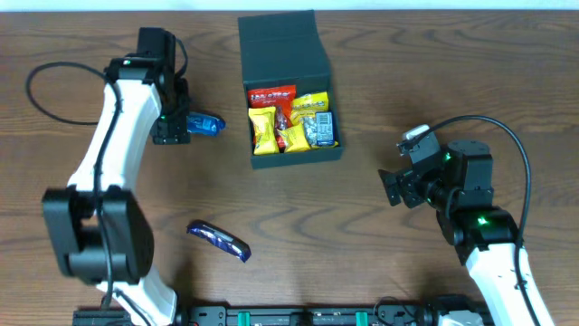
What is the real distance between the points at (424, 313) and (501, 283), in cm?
23.3
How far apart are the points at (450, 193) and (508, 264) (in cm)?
14.8
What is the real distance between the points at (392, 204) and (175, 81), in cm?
45.4
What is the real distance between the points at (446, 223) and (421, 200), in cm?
14.4
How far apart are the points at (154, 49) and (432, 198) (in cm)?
50.1
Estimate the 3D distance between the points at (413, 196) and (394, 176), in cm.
4.9
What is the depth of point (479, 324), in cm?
64.1
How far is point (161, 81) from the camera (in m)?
0.585
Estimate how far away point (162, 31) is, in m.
0.650
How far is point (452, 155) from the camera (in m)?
0.595
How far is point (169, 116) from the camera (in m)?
0.714
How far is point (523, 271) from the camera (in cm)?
50.5
